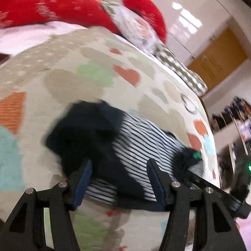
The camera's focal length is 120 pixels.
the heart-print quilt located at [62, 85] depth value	19.5 cm
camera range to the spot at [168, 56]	57.9 cm
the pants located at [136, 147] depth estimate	18.3 cm
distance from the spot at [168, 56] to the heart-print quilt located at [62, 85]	62.6 cm
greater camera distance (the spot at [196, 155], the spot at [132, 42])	the spot at [132, 42]
